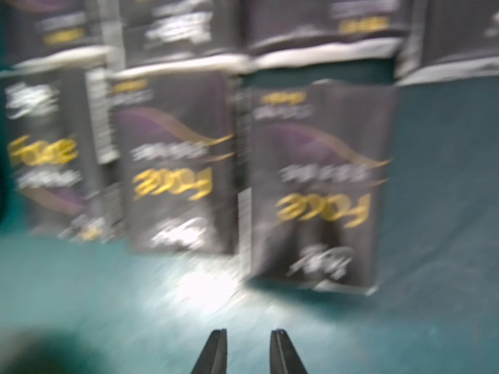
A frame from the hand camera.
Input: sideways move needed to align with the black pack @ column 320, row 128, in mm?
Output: For the black pack @ column 320, row 128: 25 millimetres to the right.
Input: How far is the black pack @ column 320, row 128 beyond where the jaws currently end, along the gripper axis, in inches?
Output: About 0.6 inches, forward only.
